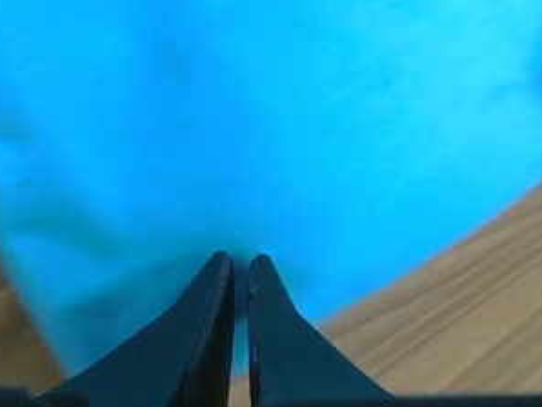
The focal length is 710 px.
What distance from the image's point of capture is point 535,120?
0.190m

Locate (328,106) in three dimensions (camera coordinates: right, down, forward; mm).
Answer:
(13, -22, 159)

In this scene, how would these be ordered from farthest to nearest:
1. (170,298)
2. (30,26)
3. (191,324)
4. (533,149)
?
(533,149), (170,298), (30,26), (191,324)

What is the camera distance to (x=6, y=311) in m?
0.142

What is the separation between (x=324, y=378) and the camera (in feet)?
0.273

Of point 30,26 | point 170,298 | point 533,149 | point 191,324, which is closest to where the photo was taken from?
point 191,324

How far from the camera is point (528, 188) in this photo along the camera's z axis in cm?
20.1

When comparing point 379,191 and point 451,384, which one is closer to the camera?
point 379,191

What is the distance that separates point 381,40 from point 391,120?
1.9 cm

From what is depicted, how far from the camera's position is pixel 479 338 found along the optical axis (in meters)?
0.205

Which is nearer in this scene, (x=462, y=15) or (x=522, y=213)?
(x=462, y=15)

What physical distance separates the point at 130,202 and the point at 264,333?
0.053m

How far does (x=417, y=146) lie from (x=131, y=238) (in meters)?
0.073

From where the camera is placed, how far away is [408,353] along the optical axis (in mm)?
194

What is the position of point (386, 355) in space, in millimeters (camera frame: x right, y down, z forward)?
(31, 40, 190)

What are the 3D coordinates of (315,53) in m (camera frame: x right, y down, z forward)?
(0.010, -0.033, 0.154)

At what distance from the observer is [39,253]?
0.136 m

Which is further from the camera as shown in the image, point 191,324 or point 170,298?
point 170,298

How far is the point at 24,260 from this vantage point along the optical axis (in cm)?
13.5

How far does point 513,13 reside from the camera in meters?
0.178

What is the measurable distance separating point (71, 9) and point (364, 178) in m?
0.077

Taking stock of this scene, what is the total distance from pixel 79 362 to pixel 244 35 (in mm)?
75

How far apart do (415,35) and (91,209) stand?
0.084 metres
